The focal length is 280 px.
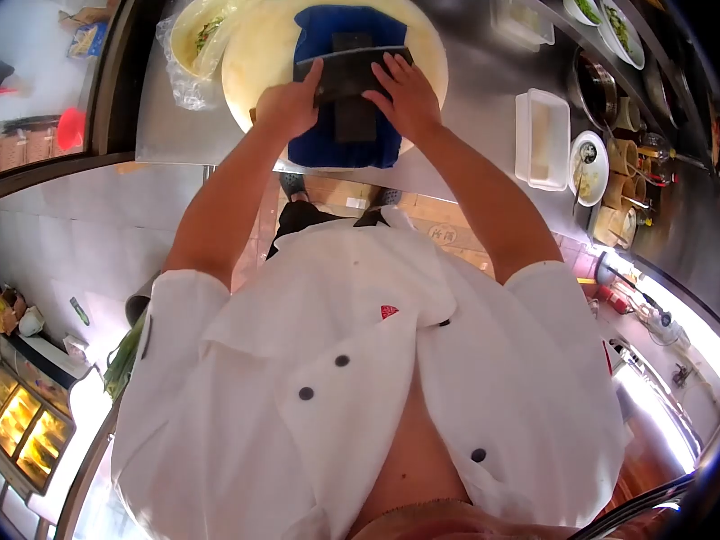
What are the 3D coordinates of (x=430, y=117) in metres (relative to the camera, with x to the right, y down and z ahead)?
(0.123, -0.252, 0.400)

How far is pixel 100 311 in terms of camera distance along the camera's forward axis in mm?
1463

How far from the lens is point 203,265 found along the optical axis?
0.967 feet

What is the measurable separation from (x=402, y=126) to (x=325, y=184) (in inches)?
38.31

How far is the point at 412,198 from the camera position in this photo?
1.530m

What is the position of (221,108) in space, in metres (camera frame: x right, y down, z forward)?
(-0.306, -0.365, 0.489)

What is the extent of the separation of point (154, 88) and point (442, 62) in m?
0.678

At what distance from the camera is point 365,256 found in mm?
345

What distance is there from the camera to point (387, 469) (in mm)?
146

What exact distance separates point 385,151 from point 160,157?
1.765ft

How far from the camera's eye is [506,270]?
0.320 meters

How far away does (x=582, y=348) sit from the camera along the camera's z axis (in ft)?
0.617

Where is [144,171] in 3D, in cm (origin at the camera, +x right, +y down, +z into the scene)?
(-125.5, -57.3, 117.3)

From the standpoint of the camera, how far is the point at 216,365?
181mm

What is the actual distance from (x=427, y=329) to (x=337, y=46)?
0.485 meters

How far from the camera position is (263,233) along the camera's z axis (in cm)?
138.5

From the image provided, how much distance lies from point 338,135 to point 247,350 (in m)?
0.400

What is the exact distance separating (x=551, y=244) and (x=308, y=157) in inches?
16.96
